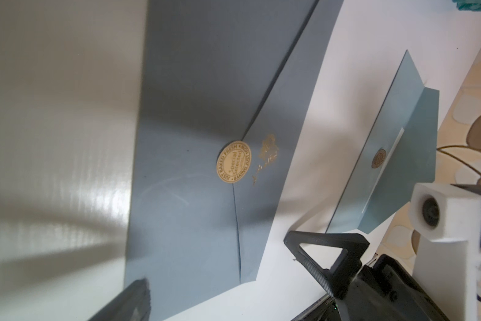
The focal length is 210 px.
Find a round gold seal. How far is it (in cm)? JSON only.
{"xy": [234, 159], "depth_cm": 12.9}
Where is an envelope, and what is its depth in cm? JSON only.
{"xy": [234, 52], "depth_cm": 10.3}
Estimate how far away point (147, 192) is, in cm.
10.3
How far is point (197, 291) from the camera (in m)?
0.16
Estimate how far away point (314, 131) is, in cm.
17.1
